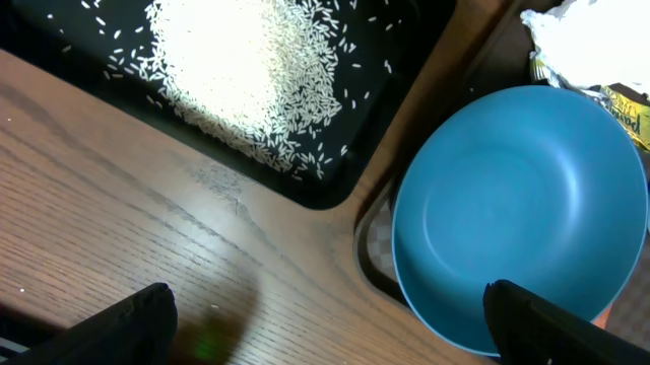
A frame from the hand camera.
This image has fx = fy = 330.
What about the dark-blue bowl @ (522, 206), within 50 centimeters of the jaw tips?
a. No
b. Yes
b
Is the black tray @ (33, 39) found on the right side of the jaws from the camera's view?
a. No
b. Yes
a
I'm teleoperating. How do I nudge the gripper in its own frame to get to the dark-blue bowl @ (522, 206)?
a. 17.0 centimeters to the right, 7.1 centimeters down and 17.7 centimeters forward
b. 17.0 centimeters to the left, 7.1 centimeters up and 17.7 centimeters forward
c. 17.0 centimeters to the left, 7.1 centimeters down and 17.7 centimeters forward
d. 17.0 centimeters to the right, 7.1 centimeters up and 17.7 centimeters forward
a
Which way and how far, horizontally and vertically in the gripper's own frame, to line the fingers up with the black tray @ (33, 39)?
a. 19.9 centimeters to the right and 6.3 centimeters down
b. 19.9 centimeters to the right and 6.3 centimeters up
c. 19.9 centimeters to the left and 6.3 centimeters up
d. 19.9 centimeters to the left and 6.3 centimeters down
c
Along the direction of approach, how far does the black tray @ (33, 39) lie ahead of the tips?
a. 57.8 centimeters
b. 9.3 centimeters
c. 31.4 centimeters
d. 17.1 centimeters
d
